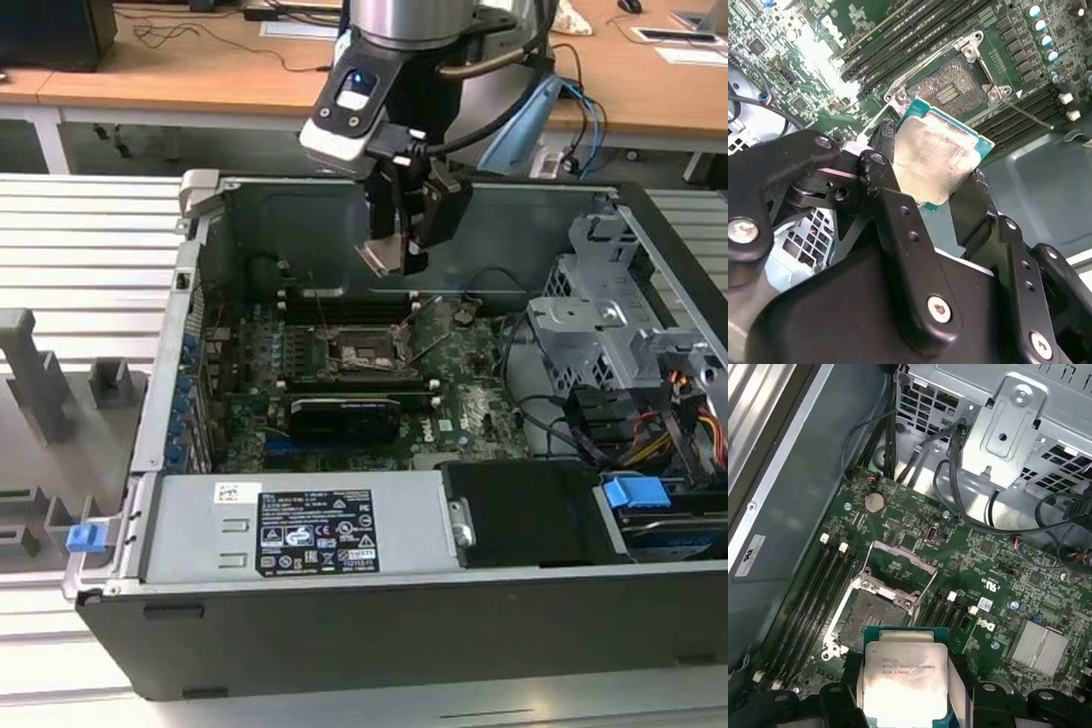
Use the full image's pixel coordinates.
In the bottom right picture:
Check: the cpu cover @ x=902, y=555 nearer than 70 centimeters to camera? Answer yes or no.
yes
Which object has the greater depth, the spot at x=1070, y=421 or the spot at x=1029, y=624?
the spot at x=1029, y=624
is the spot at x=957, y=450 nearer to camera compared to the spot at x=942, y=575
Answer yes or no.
yes
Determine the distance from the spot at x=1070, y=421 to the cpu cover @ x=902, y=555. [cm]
around 18.2 centimeters
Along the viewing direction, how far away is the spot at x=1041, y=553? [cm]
around 31.5 centimeters
